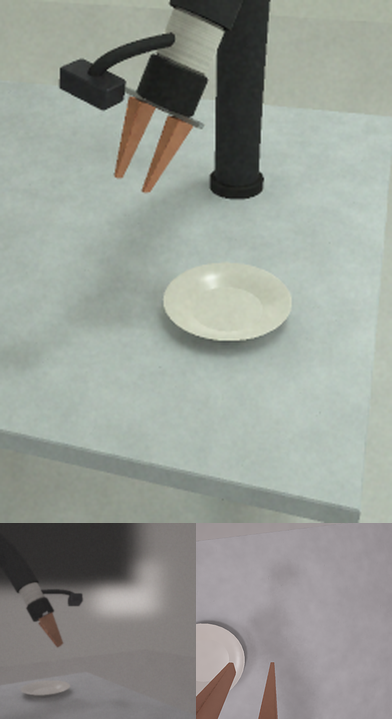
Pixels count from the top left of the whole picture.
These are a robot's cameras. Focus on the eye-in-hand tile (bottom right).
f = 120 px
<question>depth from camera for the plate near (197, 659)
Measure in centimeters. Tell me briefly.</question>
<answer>From where the picture was taken, the plate near (197, 659) is about 23.4 cm away.</answer>
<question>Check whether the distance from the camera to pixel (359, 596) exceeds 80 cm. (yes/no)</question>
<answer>no</answer>
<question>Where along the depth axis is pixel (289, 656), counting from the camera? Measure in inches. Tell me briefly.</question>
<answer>In this image, the depth of pixel (289, 656) is roughly 11.5 in.</answer>
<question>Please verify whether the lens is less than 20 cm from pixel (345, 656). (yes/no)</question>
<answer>no</answer>
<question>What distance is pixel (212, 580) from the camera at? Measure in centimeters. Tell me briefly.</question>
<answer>In camera coordinates, pixel (212, 580) has a depth of 24.6 cm.</answer>
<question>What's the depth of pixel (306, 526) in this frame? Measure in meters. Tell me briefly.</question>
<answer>Pixel (306, 526) lies at roughly 1.143 m from the camera.</answer>
